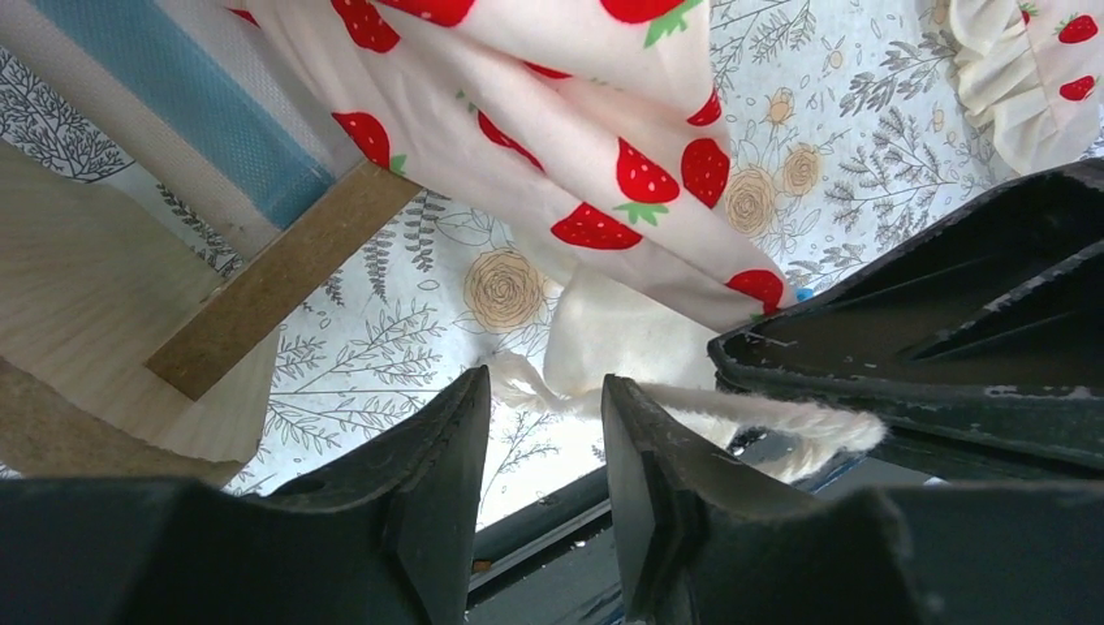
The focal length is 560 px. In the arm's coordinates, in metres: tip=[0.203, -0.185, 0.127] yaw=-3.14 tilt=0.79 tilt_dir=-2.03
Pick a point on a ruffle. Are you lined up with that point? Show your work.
Ruffle: pixel (1013, 74)
Spot straight below the gripper: (444, 316)
Error right in the image ~ 0.351 m
Error up in the image ~ 0.132 m
Image right, in the arm's axes = (cos(yaw), sin(yaw)) = (cos(-3.14), sin(-3.14)) = (-1.000, -0.002)
Image up, in the arm's axes = (-sin(yaw), cos(yaw)) = (0.002, -1.000)
Move = error right * image right + error up * image up = 0.351 * (-1.000, -0.002) + 0.132 * (0.002, -1.000) = (-0.351, -0.133) m
Goal = tip + move = (0.203, -0.185) + (-0.351, -0.133) = (-0.148, -0.318) m
Length of the move = sqrt((-0.351)**2 + (-0.133)**2) = 0.375 m
Lined up (within 0.02 m)? 0.375 >= 0.02, so no
